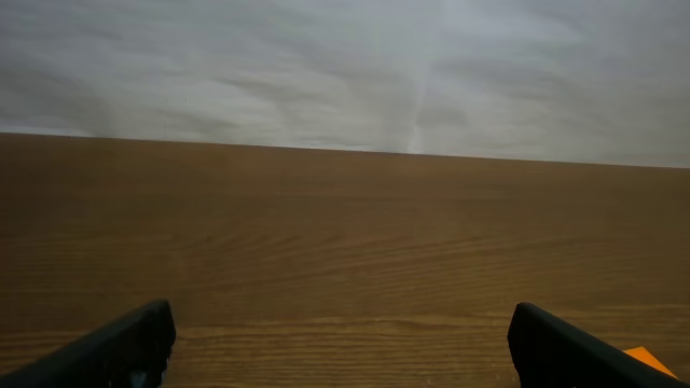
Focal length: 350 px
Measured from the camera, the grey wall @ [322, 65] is 22.3 inches away.
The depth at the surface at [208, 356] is 10.6 inches.
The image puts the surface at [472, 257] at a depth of 16.4 inches.
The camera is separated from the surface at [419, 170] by 24.0 inches.
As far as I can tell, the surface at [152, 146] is 22.3 inches from the camera.
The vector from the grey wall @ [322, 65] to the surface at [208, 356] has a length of 17.9 inches.
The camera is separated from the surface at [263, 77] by 22.3 inches.
